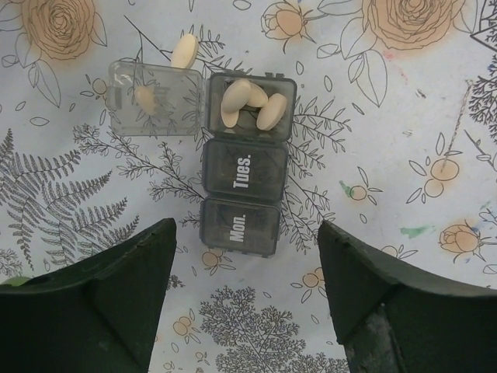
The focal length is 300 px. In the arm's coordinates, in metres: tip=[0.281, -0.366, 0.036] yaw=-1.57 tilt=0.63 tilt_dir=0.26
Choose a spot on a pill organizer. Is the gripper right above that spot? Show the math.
Pill organizer: at (154, 100)
Where the gripper would land: (245, 228)
Error right in the image ≈ -0.035 m
Error up in the image ≈ 0.060 m
Image right, in the arm's axes = (cos(yaw), sin(yaw)) = (cos(-1.57), sin(-1.57)) = (0.001, -1.000)
Image up, in the arm's axes = (-sin(yaw), cos(yaw)) = (1.000, 0.001)
Move = error right · image right + error up · image up = -0.035 · (0.001, -1.000) + 0.060 · (1.000, 0.001) = (0.060, 0.035) m
Goal = tip + move = (0.281, -0.366) + (0.060, 0.035) = (0.341, -0.331) m
Distance to move = √(0.060² + 0.035²) = 0.069 m
Lined up (within 0.02 m)? 0.069 ≥ 0.02, so no
